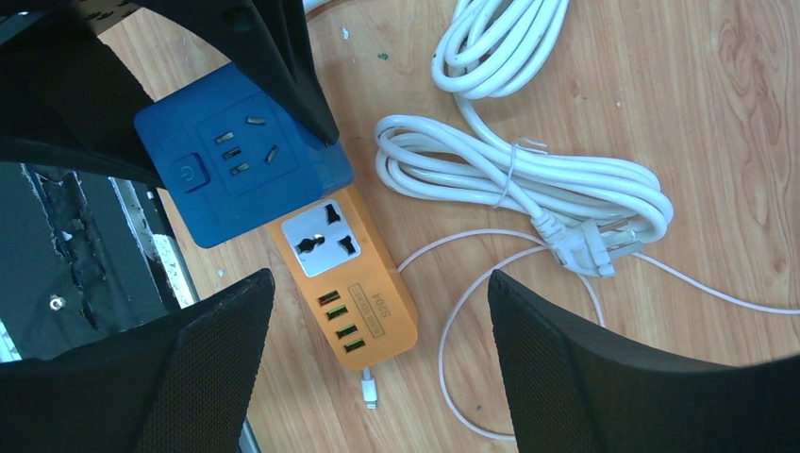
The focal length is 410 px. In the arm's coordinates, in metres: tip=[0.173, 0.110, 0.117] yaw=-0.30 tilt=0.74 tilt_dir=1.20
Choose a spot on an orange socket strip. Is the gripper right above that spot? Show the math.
Orange socket strip: at (325, 236)
Going straight down, the gripper lands at: (376, 242)
Error right in the picture ≈ -0.027 m
Error up in the picture ≈ 0.003 m
Picture right, in the arm's axes = (cos(yaw), sin(yaw)) = (cos(-0.30), sin(-0.30)) = (0.955, -0.296)
Picture up, in the arm's axes = (-sin(yaw), cos(yaw)) = (0.296, 0.955)
Move = error right * picture right + error up * picture up = -0.027 * (0.955, -0.296) + 0.003 * (0.296, 0.955) = (-0.025, 0.011) m
Goal = tip + move = (0.173, 0.110) + (-0.025, 0.011) = (0.148, 0.121) m
Distance to move = sqrt((-0.025)^2 + 0.011^2) = 0.027 m
Lined up (within 0.02 m)? 0.027 >= 0.02, so no
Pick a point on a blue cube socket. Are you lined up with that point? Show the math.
Blue cube socket: at (245, 167)
Going straight down, the gripper lands at: (376, 242)
Error right in the picture ≈ -0.049 m
Error up in the picture ≈ 0.040 m
Picture right, in the arm's axes = (cos(yaw), sin(yaw)) = (cos(-0.30), sin(-0.30)) = (0.955, -0.296)
Picture up, in the arm's axes = (-sin(yaw), cos(yaw)) = (0.296, 0.955)
Move = error right * picture right + error up * picture up = -0.049 * (0.955, -0.296) + 0.040 * (0.296, 0.955) = (-0.035, 0.053) m
Goal = tip + move = (0.173, 0.110) + (-0.035, 0.053) = (0.138, 0.163) m
Distance to move = sqrt((-0.035)^2 + 0.053^2) = 0.064 m
Lined up (within 0.02 m)? 0.064 >= 0.02, so no
